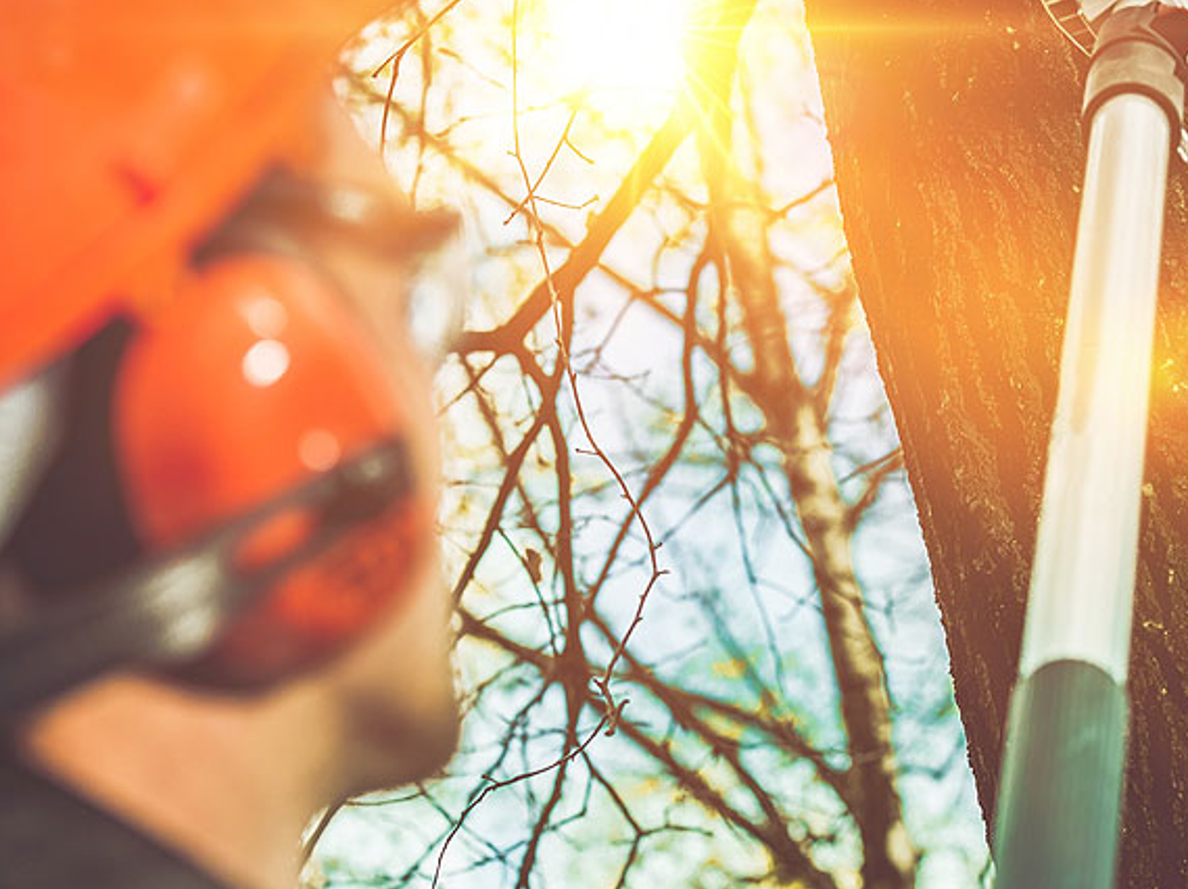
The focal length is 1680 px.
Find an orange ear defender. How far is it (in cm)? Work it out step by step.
Location: (255, 445)
Edges: (216, 259), (320, 660)
Size in the image = sqrt((320 - 216)^2 + (660 - 259)^2) = 414 px
Physical size: about 12.1 cm
Distance = focal length * physical size / size in the image = 1680 * 12.1 / 414 = 49.1 cm
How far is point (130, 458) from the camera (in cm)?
47.3
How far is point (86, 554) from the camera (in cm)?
47.4
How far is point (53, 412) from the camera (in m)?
0.491
